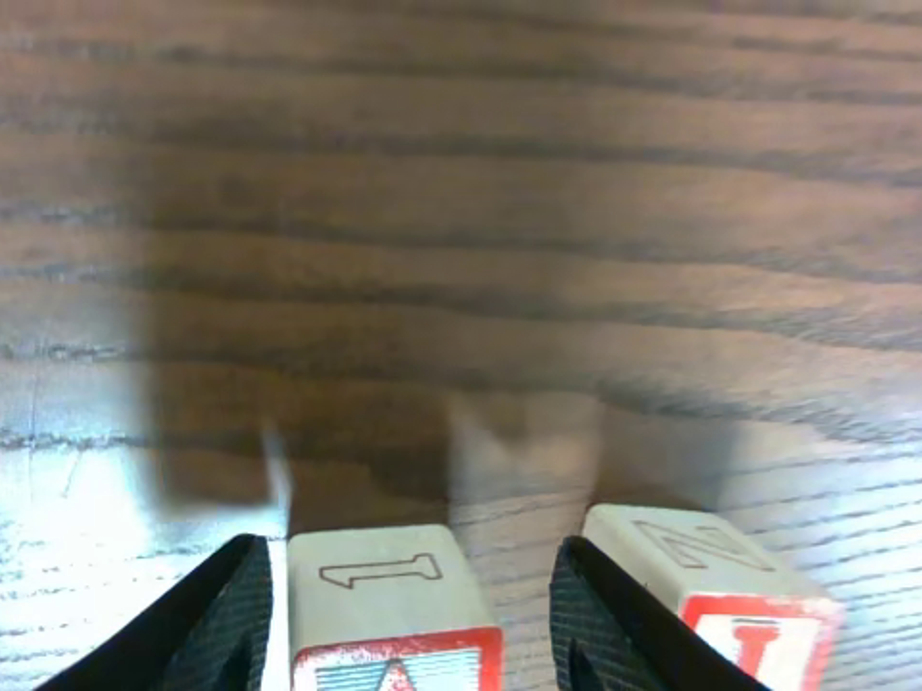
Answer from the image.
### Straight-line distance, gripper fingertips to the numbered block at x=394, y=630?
1.2 centimeters

